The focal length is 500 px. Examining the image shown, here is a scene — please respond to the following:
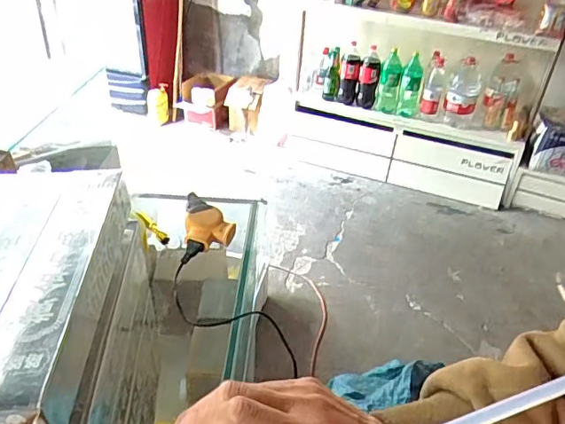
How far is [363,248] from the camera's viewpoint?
2099mm

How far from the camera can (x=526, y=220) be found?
2.516 meters

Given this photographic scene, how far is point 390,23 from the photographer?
268.3cm

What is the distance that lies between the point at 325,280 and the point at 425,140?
100.6 cm

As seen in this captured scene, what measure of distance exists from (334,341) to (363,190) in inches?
37.59

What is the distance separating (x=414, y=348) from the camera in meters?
1.752

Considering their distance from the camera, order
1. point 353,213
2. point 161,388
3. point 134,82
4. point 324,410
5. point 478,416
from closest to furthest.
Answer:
point 478,416
point 324,410
point 161,388
point 353,213
point 134,82

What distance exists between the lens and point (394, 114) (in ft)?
8.561

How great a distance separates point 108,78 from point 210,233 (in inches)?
79.81

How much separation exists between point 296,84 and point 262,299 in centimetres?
128.8

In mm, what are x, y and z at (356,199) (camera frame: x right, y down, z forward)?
(349, -61, 2379)

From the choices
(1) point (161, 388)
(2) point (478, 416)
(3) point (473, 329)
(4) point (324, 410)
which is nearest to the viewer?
(2) point (478, 416)

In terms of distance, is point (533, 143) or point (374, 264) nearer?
point (374, 264)

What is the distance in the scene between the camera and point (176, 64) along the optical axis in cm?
258.6

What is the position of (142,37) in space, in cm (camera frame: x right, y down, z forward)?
(-71.1, -88.4, 254.7)

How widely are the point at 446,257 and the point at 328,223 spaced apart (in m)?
0.520

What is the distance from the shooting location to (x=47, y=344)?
275mm

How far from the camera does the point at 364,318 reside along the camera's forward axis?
5.876 ft

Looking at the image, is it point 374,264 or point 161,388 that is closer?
point 161,388

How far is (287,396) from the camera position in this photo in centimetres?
28.8

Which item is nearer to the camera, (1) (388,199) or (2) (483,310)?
(2) (483,310)

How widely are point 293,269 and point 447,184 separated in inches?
41.12

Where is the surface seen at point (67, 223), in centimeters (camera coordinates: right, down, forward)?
(-15.6, 0.8, 36.5)
